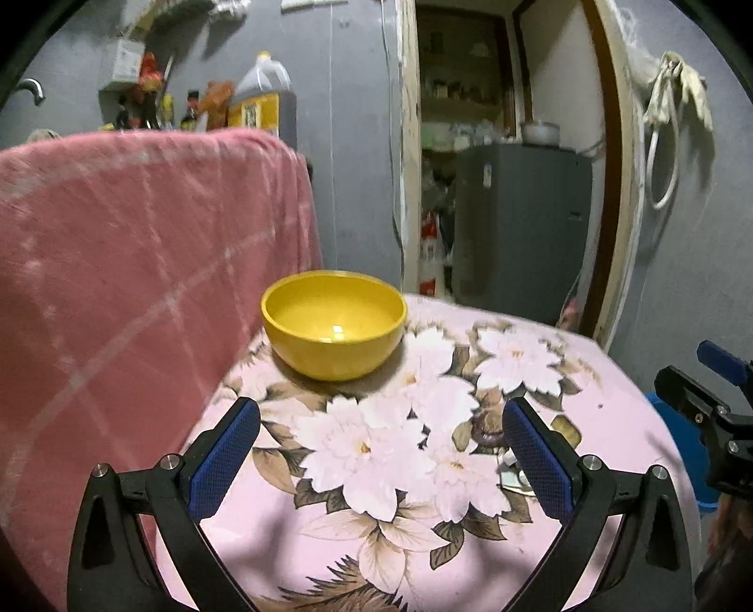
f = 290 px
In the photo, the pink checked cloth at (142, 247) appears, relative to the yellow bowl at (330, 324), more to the left.
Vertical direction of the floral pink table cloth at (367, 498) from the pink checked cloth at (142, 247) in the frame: down
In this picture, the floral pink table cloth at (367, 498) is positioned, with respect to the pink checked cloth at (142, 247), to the right.
